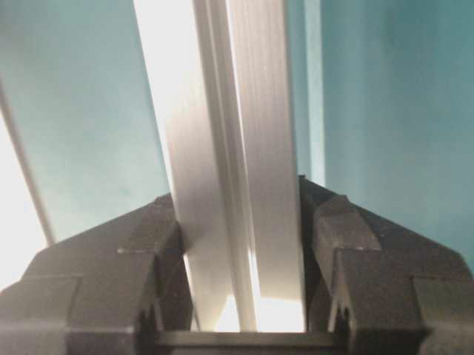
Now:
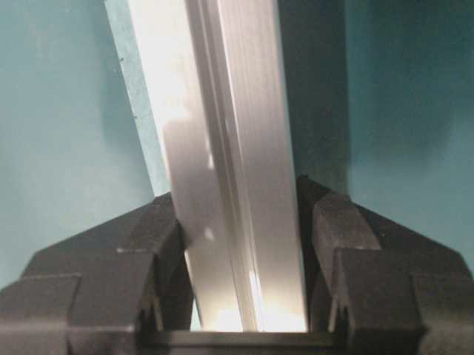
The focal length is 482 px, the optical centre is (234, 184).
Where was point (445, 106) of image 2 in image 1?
[429, 15]
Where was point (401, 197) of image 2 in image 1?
[408, 56]
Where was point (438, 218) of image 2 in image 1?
[423, 68]
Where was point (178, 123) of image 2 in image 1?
moved
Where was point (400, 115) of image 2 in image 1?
[410, 18]
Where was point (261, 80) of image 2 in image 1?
moved
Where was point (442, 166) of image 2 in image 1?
[426, 42]
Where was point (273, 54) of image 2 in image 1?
moved
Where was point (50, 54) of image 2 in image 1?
out of view
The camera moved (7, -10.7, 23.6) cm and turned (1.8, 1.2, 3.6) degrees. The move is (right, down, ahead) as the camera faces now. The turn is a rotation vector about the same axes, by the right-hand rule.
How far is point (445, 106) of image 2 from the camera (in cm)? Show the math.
In image 1: (429, 15)
Lens distortion: small
With the camera's turn undone = (429, 15) rotated by (-1.8, -1.2, -3.6) degrees = (405, 22)
Disparity in y = 22 − 106 = -84 px
Pixels from centre = 22 − 184 = -162 px
Depth = (focal length × move down − pixels from centre × move ahead) ÷ disparity = (482 × (-10.7) − (-162) × 23.6) ÷ (-84) = (-5157.4 − (-3823.2)) ÷ (-84) = -1334.2 ÷ (-84) = 15.9 cm
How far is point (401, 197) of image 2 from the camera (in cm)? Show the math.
In image 1: (408, 56)
Lens distortion: small
With the camera's turn undone = (408, 56) rotated by (-1.8, -1.2, -3.6) degrees = (388, 63)
Disparity in y = 63 − 197 = -134 px
Pixels from centre = 63 − 184 = -121 px
Depth = (focal length × move down − pixels from centre × move ahead) ÷ disparity = (482 × (-10.7) − (-121) × 23.6) ÷ (-134) = (-5157.4 − (-2855.6)) ÷ (-134) = -2301.8 ÷ (-134) = 17.2 cm
